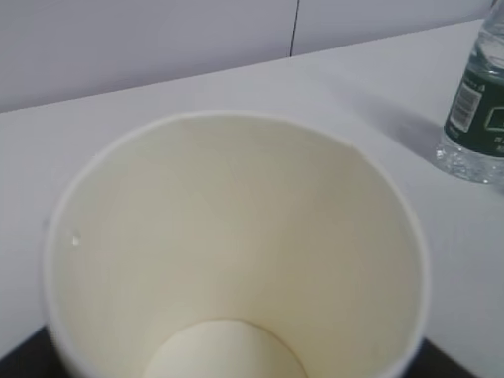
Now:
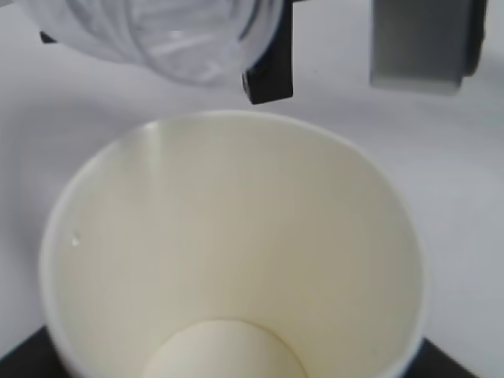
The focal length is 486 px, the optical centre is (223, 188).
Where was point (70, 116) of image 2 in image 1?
hidden
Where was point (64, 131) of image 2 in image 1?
hidden
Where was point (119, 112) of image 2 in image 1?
hidden
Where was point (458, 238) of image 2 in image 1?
out of view
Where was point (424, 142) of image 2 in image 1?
out of view
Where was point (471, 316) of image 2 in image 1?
out of view
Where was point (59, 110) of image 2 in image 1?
hidden
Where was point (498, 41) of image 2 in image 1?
out of view
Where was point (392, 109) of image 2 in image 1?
out of view
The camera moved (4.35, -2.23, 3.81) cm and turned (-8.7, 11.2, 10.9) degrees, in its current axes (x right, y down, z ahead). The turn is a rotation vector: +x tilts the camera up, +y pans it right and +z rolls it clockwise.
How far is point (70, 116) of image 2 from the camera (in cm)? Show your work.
Match in image 1: hidden, so can't triangulate
Depth ≈ 29.5 cm
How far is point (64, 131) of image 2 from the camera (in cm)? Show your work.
Match in image 1: hidden, so can't triangulate
Depth ≈ 28.4 cm
